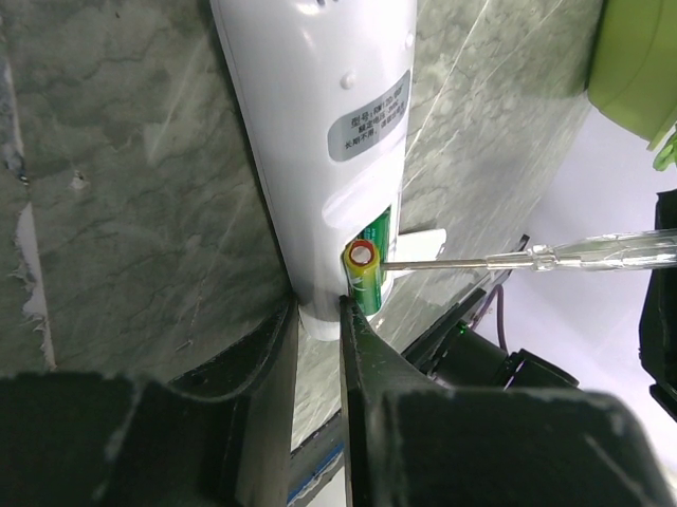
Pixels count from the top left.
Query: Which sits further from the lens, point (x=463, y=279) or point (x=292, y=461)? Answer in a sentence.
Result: The farther one is point (x=463, y=279).
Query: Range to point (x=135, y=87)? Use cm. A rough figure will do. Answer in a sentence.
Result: It's about 7 centimetres away.
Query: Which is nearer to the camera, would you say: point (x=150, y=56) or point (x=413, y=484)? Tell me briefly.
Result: Point (x=413, y=484), by the look of it.
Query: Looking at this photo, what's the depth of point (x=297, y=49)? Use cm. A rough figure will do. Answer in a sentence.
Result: It's 7 centimetres away.
